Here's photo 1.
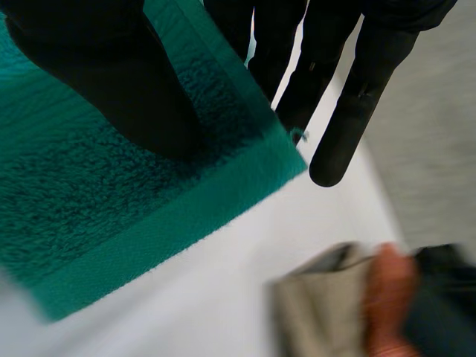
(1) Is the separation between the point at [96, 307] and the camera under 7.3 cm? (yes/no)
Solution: no
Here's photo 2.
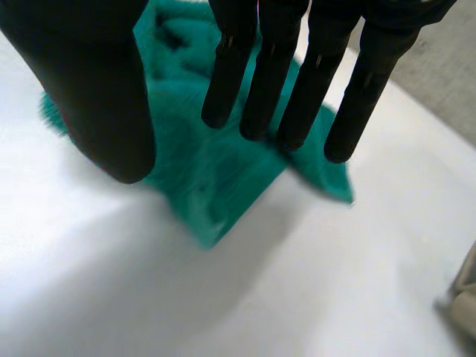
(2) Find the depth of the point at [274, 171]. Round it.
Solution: Approximately 24 cm.
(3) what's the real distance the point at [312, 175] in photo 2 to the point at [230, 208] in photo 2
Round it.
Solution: Around 9 cm, point to point.
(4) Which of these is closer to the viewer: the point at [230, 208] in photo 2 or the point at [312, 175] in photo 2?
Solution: Should be the point at [230, 208] in photo 2.
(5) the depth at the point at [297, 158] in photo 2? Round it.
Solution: It's roughly 25 cm from the lens.
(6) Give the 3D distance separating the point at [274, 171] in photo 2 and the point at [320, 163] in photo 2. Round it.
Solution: approx 4 cm
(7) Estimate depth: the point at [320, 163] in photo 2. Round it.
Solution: The point at [320, 163] in photo 2 sits about 25 cm away.
